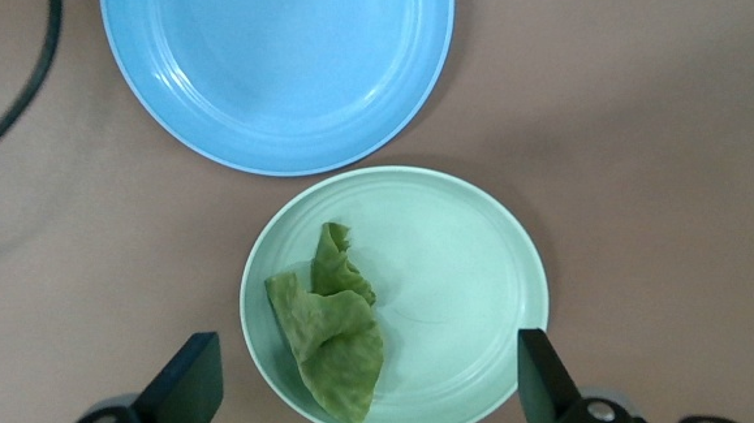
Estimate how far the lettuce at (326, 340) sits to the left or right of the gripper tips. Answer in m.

Left 0.038 m

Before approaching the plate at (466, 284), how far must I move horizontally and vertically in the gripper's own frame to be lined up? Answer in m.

Right 0.054 m; down 0.046 m

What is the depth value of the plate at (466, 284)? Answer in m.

0.334 m

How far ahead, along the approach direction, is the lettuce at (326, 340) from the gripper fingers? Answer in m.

0.149 m

